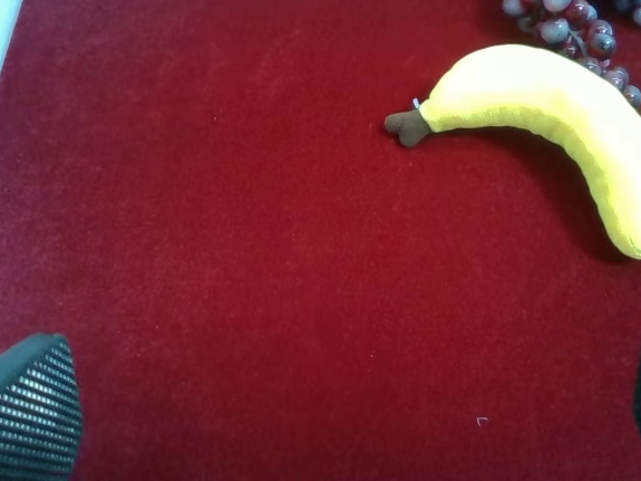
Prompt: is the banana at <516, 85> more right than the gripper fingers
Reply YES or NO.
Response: YES.

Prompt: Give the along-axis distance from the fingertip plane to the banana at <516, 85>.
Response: About 12.4 in.

